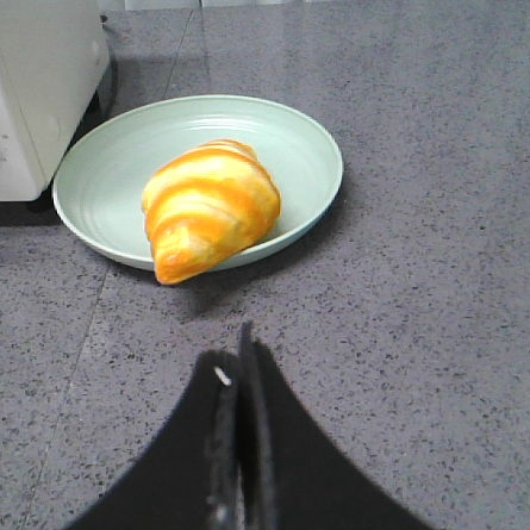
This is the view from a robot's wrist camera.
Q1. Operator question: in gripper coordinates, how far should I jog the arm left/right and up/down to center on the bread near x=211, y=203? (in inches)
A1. left by 0.5, down by 0.9

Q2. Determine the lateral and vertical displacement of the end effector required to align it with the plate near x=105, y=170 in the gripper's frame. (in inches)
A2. left by 3.7, down by 1.5

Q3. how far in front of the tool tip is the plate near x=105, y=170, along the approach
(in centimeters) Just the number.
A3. 32.5

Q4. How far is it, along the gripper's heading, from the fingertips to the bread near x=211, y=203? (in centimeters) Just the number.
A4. 20.2

